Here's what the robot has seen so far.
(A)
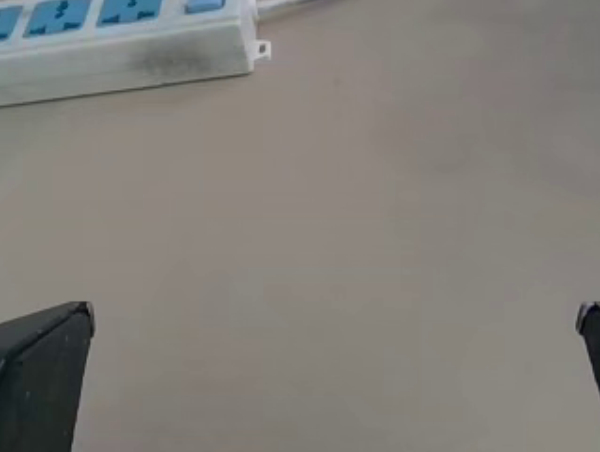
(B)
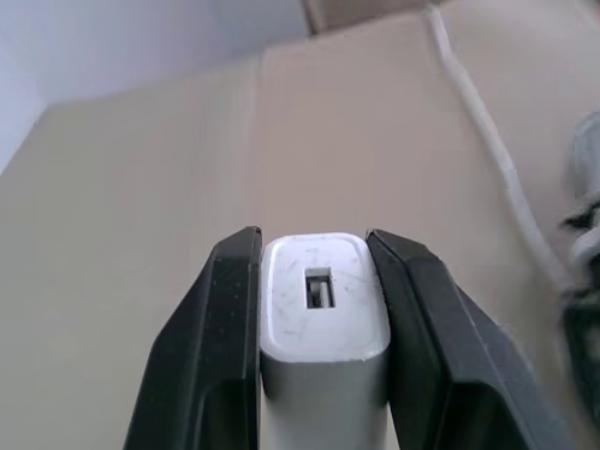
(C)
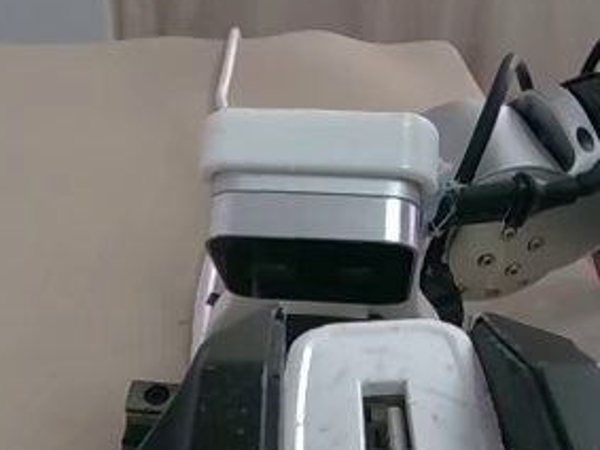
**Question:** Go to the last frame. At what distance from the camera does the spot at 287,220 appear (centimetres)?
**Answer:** 15.9

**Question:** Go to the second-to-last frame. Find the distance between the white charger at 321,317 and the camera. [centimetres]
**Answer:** 7.6

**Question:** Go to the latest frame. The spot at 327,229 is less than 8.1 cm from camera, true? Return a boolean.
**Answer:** false

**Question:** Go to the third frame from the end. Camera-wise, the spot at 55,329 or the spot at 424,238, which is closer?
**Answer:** spot at 55,329

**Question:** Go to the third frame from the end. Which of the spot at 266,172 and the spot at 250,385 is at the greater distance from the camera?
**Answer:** spot at 266,172

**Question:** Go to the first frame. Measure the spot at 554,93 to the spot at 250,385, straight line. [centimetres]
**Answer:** 19.2

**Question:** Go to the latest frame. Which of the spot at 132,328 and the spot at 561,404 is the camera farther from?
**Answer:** spot at 132,328

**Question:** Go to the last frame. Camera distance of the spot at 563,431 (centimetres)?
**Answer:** 7.1

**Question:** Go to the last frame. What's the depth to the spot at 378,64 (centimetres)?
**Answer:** 61.2

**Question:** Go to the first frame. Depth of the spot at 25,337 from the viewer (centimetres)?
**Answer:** 7.9

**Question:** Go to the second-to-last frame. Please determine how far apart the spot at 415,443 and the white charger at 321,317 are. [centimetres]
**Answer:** 2.2

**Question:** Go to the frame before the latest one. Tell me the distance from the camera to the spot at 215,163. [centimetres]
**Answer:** 53.1

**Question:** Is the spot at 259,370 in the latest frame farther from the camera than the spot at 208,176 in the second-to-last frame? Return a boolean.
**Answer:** false

